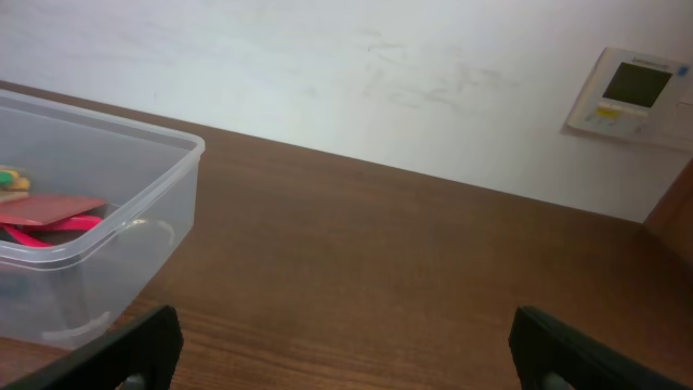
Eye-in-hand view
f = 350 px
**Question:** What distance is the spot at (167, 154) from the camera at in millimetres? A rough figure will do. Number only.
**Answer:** 340

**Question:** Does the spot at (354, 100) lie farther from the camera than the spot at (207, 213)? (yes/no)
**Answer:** yes

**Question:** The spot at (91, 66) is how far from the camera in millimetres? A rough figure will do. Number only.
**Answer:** 586

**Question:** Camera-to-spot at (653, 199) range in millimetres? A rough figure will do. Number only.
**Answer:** 634

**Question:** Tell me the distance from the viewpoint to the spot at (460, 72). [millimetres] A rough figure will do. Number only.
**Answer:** 554

